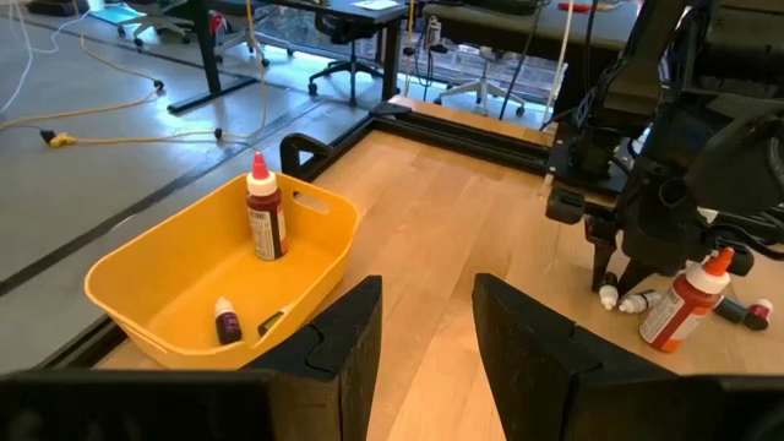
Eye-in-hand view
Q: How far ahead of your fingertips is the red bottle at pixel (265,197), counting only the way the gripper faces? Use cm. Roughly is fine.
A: 28 centimeters
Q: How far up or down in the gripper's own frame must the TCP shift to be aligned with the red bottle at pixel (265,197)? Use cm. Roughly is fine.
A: down: 5 centimeters
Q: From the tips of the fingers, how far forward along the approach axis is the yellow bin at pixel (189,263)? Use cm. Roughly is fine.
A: 25 centimeters
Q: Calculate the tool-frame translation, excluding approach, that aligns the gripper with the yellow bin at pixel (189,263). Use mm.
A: left: 209 millimeters; down: 110 millimeters
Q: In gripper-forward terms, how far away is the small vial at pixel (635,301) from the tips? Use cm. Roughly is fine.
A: 26 centimeters
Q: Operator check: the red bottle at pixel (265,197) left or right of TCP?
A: left
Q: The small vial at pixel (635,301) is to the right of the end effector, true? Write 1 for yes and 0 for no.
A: 1
